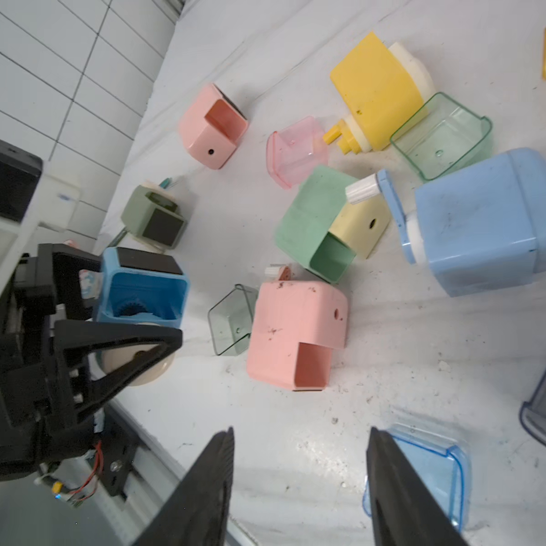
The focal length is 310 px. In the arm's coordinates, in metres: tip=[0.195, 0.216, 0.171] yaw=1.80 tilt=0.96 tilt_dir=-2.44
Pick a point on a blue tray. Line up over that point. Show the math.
Blue tray: at (430, 467)
Going straight down, the gripper lands at: (422, 418)
Offset right in the image ≈ 0.001 m
Offset up in the image ≈ -0.029 m
Image right, in the arm's axes = (cos(yaw), sin(yaw)) = (cos(1.80), sin(1.80)) = (-0.227, 0.974)
Image up, in the arm's axes = (-sin(yaw), cos(yaw)) = (-0.974, -0.227)
Move = offset right × image right + offset up × image up = 0.001 × (-0.227, 0.974) + (-0.029) × (-0.974, -0.227) = (0.028, 0.008) m
New position = tip + move = (0.195, 0.216) + (0.028, 0.008) = (0.223, 0.224) m
Distance to move = √(0.028² + 0.008²) = 0.029 m
Already lined up (within 0.02 m)? 0.029 ≥ 0.02, so no
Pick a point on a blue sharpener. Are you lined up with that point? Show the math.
Blue sharpener: at (141, 283)
Going straight down, the gripper lands at: (422, 418)
Offset right in the image ≈ -0.163 m
Offset up in the image ≈ 0.085 m
Image right, in the arm's axes = (cos(yaw), sin(yaw)) = (cos(1.80), sin(1.80)) = (-0.227, 0.974)
Image up, in the arm's axes = (-sin(yaw), cos(yaw)) = (-0.974, -0.227)
Move = offset right × image right + offset up × image up = -0.163 × (-0.227, 0.974) + 0.085 × (-0.974, -0.227) = (-0.046, -0.178) m
New position = tip + move = (0.195, 0.216) + (-0.046, -0.178) = (0.149, 0.038) m
Distance to move = √((-0.046)² + (-0.178)²) = 0.184 m
Lined up (within 0.02 m)? 0.184 ≥ 0.02, so no
